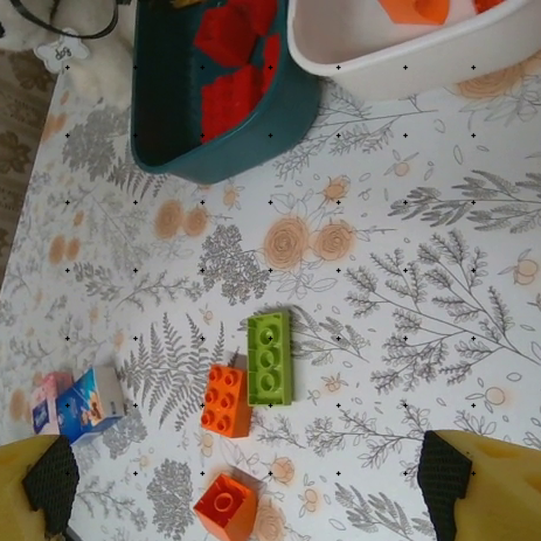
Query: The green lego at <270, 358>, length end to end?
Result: 65 millimetres end to end.
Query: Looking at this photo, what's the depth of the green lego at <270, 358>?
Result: Roughly 327 millimetres.
